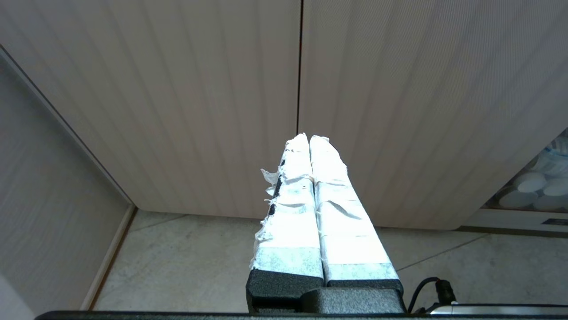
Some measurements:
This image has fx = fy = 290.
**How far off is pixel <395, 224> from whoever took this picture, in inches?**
29.2 in.

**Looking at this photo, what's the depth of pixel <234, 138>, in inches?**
20.6 in.

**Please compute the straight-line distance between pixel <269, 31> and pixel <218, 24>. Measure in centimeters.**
6.3 cm.

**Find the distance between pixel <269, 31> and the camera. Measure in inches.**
14.1 in.

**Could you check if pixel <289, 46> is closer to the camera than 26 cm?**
No.

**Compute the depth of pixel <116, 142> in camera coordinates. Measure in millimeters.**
556 mm.

